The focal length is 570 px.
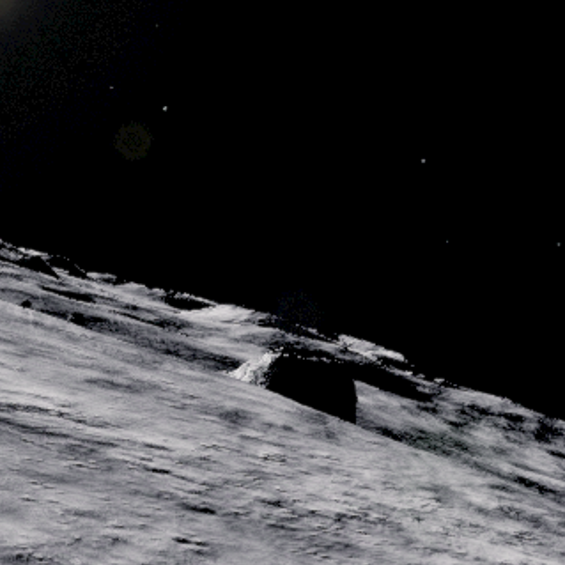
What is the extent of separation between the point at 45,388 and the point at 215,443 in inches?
302

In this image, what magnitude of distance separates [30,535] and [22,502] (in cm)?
149

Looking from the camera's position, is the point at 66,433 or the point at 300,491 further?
the point at 300,491

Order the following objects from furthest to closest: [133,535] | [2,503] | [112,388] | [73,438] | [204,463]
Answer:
[112,388]
[204,463]
[73,438]
[133,535]
[2,503]

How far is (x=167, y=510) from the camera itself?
14215mm

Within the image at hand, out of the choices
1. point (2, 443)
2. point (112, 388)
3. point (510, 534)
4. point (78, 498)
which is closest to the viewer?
point (78, 498)

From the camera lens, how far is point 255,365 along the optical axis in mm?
64916

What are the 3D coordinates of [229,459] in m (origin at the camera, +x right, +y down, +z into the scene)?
(-2.26, 6.78, 22.80)

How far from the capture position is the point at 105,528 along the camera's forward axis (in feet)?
38.5

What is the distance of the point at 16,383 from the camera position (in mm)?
22923

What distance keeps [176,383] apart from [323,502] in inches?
844

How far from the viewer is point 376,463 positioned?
35.3 m

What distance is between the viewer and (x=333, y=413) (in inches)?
2431

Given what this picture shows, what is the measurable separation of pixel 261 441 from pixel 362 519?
977cm

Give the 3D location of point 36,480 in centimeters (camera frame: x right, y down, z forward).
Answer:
(-570, 451, 1286)

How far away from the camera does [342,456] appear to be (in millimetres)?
33898

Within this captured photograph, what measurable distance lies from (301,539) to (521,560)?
10980 mm

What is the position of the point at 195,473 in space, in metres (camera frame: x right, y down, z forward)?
(-2.95, 6.07, 18.79)

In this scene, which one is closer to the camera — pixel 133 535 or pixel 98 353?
pixel 133 535

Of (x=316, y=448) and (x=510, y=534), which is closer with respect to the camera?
(x=510, y=534)

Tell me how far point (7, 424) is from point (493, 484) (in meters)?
35.6

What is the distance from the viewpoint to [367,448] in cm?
3972

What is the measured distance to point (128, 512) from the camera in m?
13.1
